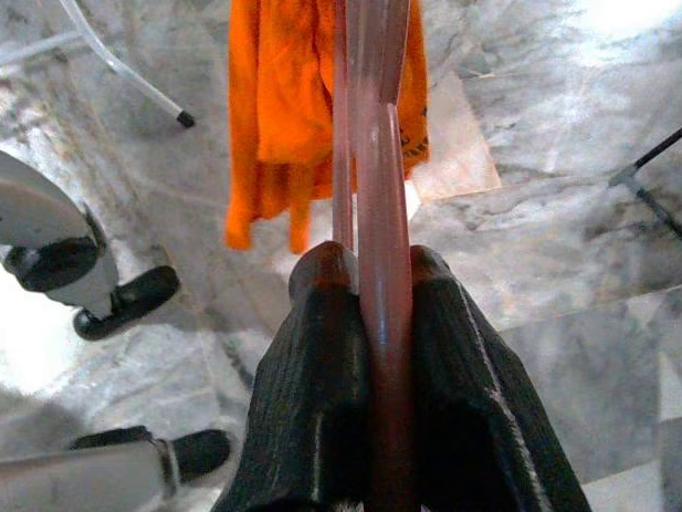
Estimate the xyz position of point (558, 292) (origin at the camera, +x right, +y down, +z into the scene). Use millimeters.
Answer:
(457, 77, 939)

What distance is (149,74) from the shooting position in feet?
3.259

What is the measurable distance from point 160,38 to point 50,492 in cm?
101.6

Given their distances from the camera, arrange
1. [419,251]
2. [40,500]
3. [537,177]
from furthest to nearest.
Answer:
[537,177]
[40,500]
[419,251]

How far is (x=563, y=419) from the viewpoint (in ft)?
2.824

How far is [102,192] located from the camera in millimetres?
893

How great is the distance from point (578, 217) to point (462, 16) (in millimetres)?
603

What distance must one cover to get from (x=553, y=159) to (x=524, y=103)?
0.163m

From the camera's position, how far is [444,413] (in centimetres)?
5.7

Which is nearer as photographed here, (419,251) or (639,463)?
(419,251)

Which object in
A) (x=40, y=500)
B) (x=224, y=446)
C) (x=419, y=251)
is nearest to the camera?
(x=419, y=251)

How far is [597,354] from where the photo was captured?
90.8cm

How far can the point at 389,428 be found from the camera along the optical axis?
0.063 meters

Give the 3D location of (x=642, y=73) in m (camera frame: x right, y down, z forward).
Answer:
(0.799, -0.483, 1.177)

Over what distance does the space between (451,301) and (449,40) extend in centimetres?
122.0

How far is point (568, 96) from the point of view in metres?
1.115

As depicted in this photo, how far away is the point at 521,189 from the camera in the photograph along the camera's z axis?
1008mm

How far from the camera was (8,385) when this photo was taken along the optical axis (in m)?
0.765

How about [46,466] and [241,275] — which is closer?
[46,466]

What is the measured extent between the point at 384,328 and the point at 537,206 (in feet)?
3.400

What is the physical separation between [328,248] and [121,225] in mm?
899

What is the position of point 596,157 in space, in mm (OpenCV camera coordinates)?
(610, -235, 1063)

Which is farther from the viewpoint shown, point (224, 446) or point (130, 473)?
point (224, 446)
